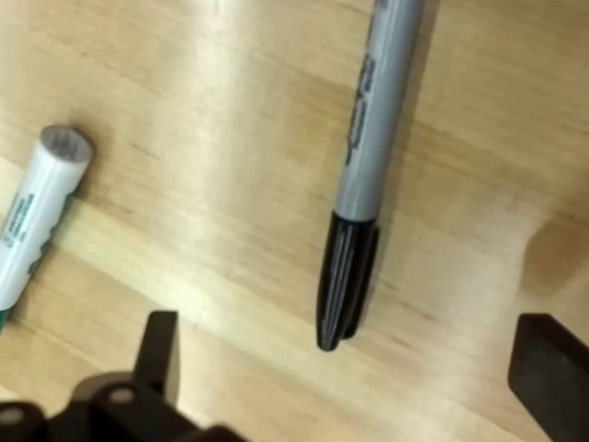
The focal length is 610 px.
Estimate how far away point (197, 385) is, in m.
0.247
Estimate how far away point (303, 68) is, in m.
0.166
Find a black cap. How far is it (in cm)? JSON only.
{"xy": [354, 234], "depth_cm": 17.0}
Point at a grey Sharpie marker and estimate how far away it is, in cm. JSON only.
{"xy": [369, 151], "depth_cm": 15.8}
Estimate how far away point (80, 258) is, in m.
0.240
